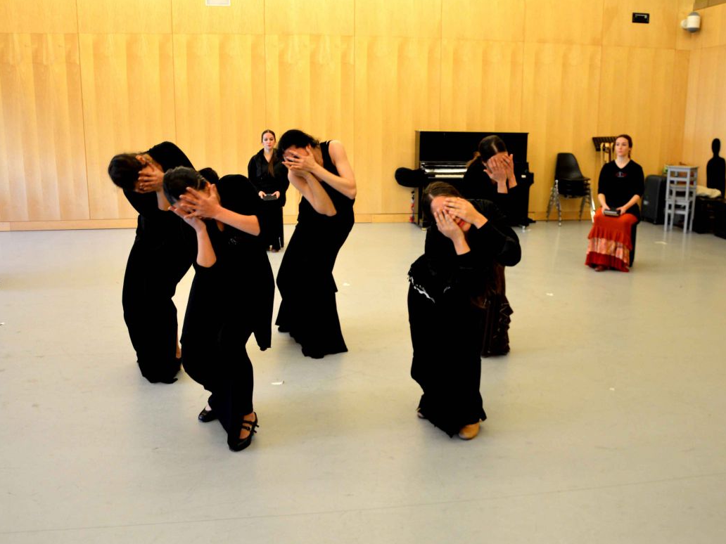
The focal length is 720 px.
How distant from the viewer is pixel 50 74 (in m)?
9.66

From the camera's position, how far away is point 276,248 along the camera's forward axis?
8432 millimetres

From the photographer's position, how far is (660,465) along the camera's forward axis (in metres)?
3.18

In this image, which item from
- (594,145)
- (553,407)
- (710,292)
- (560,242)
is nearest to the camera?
(553,407)

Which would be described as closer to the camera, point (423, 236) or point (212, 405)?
point (212, 405)

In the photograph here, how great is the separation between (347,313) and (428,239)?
2.48 meters

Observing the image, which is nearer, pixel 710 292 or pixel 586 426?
pixel 586 426

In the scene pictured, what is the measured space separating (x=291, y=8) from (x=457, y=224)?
7.72m

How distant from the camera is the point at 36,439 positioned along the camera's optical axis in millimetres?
3446

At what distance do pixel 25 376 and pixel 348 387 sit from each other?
75.6 inches

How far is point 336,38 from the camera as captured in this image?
32.9 ft

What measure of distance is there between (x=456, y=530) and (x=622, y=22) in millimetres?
9839

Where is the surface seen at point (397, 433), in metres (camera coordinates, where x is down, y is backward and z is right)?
(0.78, -3.50, 0.17)

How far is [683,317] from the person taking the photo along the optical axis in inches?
218

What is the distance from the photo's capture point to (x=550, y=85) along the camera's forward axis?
10.6m

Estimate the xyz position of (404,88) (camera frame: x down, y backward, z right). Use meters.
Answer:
(-2.62, -10.31, 0.59)

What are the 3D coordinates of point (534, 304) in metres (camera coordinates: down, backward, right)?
(0.27, -5.90, 1.41)

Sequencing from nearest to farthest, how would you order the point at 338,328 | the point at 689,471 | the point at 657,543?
the point at 657,543, the point at 689,471, the point at 338,328

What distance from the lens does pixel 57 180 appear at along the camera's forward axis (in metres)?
9.94

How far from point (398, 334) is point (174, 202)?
246 cm

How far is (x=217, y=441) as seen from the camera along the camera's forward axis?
3412mm

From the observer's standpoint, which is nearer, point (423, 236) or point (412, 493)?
point (412, 493)

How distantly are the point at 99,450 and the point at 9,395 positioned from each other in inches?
38.9
